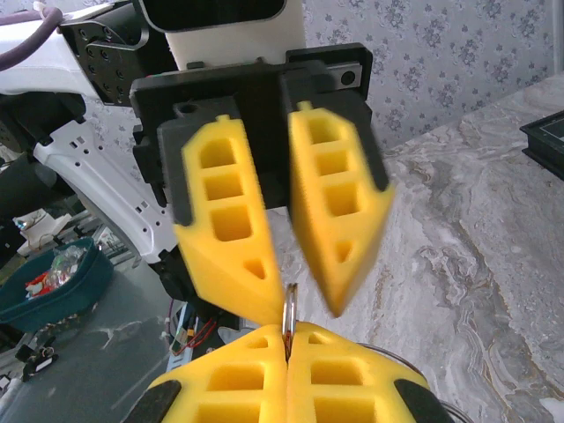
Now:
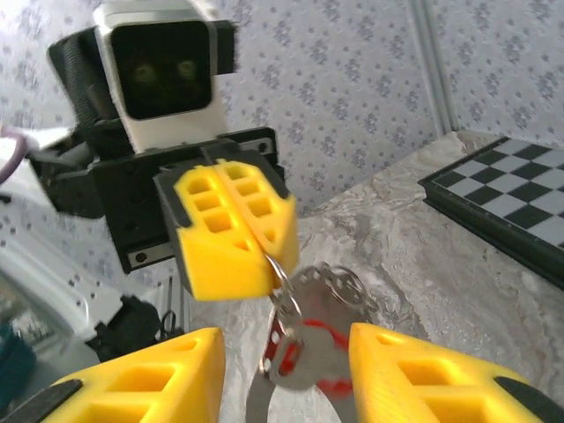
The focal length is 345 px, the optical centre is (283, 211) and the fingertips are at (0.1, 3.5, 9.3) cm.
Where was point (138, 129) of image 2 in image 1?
[175, 40]
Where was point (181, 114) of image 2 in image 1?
[241, 24]
